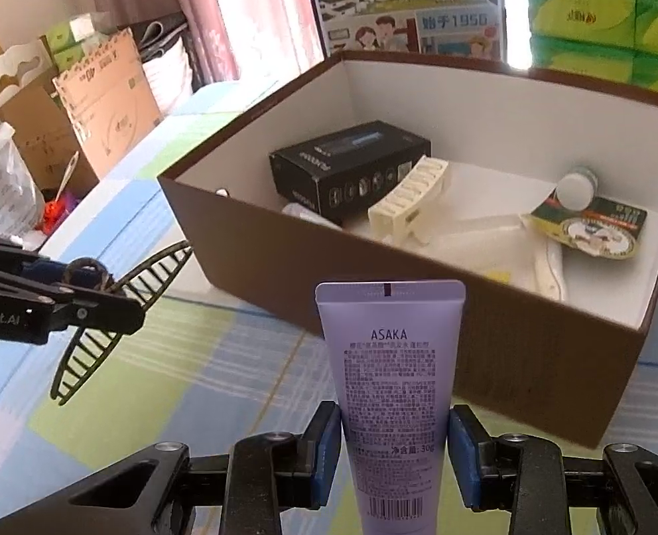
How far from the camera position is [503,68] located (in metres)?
0.394

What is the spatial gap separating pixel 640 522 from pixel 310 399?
0.294 m

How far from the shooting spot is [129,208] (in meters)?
0.596

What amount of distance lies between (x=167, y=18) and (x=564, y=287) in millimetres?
1669

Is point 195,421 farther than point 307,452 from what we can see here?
Yes

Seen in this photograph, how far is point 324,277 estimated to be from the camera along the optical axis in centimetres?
30.5

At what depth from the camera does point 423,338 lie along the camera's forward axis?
0.109 metres

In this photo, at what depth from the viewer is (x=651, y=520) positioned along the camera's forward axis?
0.176 feet

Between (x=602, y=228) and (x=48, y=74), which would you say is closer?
(x=602, y=228)

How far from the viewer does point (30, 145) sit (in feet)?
3.898

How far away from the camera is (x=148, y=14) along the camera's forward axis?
169.9cm

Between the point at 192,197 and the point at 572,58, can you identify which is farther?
the point at 572,58

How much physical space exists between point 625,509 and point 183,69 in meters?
1.781

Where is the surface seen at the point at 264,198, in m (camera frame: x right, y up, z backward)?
(-0.062, 0.066, -0.470)

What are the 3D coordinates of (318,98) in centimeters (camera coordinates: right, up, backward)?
(-1.3, 17.1, -48.6)

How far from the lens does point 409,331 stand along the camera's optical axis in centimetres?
10.8

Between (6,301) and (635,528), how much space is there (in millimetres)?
205

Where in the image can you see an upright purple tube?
(393,409)
